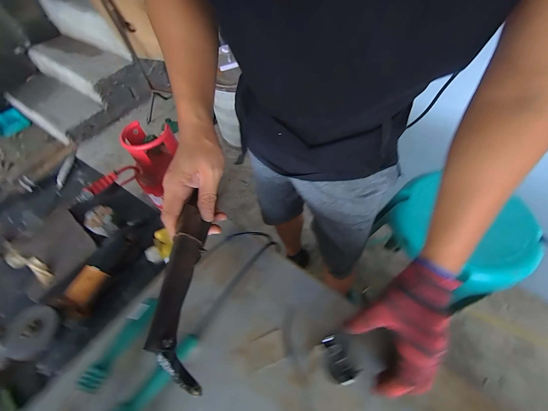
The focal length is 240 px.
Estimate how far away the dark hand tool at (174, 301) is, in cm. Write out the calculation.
Opposite edges: (196, 188), (186, 391)
Real size across the line of sight ≈ 21.1 cm
Size in pixels = √((196 - 186)² + (391 - 188)²) = 203 px
Depth = focal length × real size / size in pixels = 240 × 21.1 / 203 = 24.9 cm
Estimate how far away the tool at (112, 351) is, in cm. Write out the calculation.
Opposite edges: (156, 299), (83, 390)
Real size across the line of sight ≈ 17.3 cm
Size in pixels = √((156 - 83)² + (390 - 299)²) = 117 px
Depth = focal length × real size / size in pixels = 240 × 17.3 / 117 = 35.5 cm
